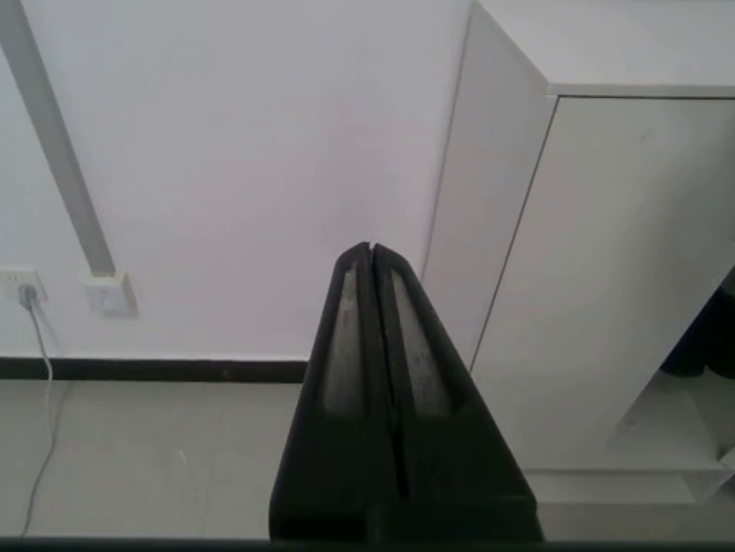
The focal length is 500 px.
Prompt: Is the distance from the camera to the spot at pixel (377, 175) greater than the distance to the cabinet door at (639, 292)? Write 1 for yes and 0 for no.
Response: 1

Prompt: What is the distance between the camera and the spot at pixel (375, 34) (metres)?
Response: About 0.674 m

Prompt: From this vantage point, how far off is the spot at pixel (685, 172) (metres)?
Response: About 0.494 m

Prompt: Between the spot at pixel (708, 37) and the spot at pixel (258, 417), which is at greater depth?
Response: The spot at pixel (258, 417)

